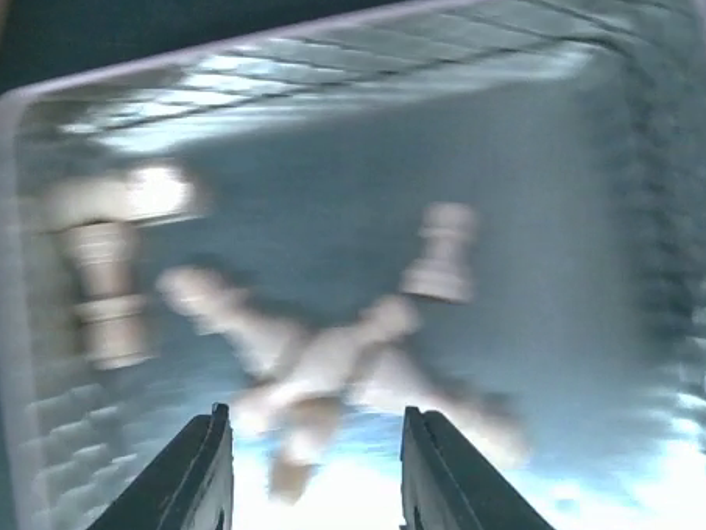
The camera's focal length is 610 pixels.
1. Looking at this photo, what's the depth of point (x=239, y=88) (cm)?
Approximately 17.3 cm.
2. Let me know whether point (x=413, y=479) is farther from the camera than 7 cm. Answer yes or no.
Yes.
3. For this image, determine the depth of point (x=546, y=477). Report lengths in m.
Somewhere near 0.181 m.
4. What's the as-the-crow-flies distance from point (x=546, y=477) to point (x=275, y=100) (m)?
I get 0.136 m.
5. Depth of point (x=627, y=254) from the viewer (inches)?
About 7.1 in from the camera.
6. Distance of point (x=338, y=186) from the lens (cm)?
The camera is 18.5 cm from point (x=338, y=186).
